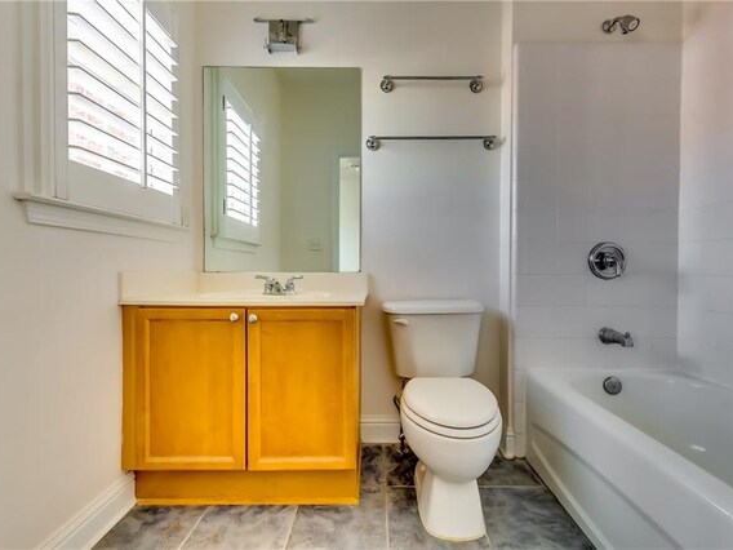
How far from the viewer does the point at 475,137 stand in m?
1.77

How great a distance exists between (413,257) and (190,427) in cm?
123

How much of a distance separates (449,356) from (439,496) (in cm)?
58

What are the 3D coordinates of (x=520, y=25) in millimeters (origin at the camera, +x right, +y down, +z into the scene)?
(735, -1185, 1646)

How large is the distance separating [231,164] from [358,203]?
0.69 m

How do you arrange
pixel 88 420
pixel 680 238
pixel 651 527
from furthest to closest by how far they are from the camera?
pixel 680 238 → pixel 88 420 → pixel 651 527

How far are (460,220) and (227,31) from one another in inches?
60.6

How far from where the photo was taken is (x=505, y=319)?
1743 millimetres

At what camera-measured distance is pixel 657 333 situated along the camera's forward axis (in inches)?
64.8

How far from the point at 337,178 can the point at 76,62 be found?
40.9 inches

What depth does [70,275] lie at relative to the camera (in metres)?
1.09

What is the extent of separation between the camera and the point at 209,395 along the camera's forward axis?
52.6 inches

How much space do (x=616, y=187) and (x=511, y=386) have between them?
3.53 ft

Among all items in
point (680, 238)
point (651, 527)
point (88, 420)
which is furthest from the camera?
point (680, 238)

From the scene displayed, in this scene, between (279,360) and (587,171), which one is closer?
(279,360)

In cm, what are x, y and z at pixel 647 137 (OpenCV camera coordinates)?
(134, -65, 163)

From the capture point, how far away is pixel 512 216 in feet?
5.46

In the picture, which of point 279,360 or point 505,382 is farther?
point 505,382

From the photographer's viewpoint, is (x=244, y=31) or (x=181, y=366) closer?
(x=181, y=366)

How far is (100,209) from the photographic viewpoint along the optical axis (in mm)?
1158

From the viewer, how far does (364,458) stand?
167 centimetres

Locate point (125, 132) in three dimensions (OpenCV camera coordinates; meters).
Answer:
(-0.85, -0.51, 1.27)

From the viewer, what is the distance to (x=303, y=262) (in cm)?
182
